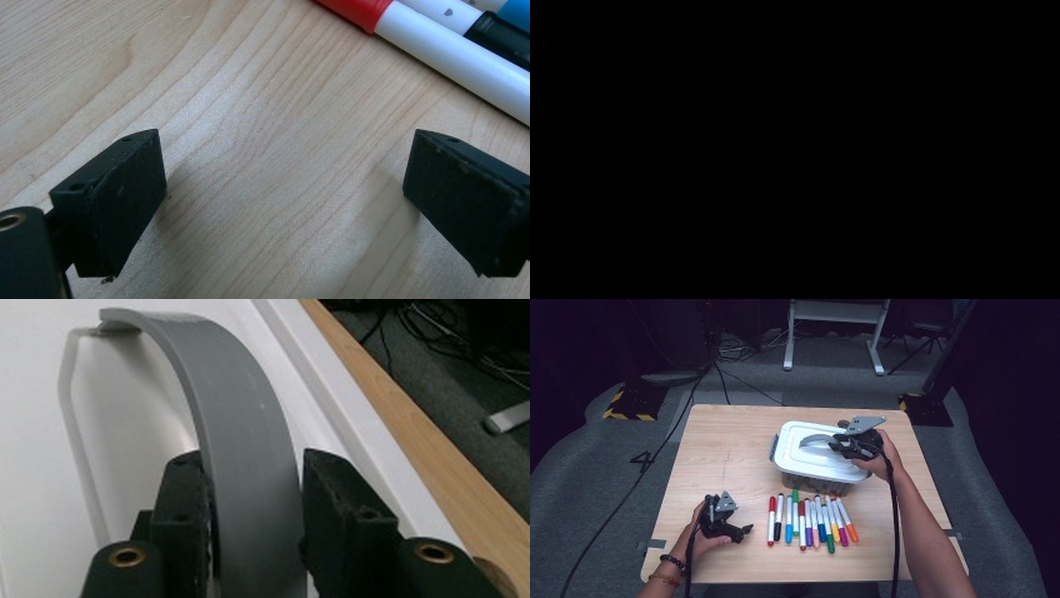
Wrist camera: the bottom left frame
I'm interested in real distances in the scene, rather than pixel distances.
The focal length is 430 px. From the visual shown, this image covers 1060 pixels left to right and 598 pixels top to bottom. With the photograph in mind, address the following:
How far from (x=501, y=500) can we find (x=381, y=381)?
0.142 m

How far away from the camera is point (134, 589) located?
0.190 feet

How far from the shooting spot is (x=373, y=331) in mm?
1620

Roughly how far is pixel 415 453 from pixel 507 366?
5.432 ft

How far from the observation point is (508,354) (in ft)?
6.001

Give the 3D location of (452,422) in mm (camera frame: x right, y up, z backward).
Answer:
(614, 88, -1490)

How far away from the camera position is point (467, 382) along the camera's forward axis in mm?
1655

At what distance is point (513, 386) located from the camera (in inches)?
68.34

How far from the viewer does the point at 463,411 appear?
154.4cm

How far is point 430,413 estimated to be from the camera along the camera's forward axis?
1.480 meters

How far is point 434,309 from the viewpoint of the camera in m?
1.852

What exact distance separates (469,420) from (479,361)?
34.2cm

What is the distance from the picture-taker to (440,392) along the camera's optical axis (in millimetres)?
1564

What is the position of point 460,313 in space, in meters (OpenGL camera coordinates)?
(0.807, 0.565, -1.887)

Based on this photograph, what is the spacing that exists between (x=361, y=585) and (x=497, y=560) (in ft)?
1.006

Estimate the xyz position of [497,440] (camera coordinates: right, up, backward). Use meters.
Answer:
(0.770, 0.029, -1.515)
